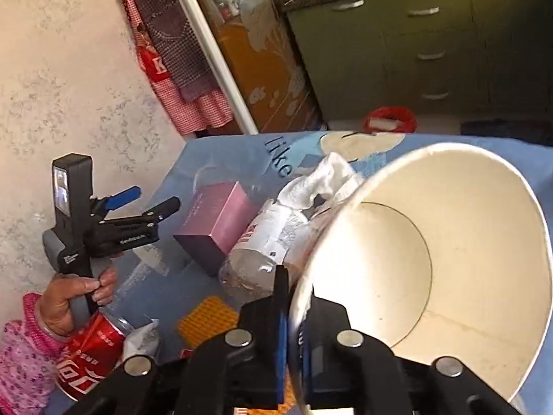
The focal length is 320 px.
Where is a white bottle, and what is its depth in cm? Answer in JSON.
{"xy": [247, 273], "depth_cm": 27.6}
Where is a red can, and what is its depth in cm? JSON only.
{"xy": [91, 355], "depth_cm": 25.5}
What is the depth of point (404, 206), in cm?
16.0
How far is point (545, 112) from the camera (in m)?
1.198
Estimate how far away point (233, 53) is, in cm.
109.4
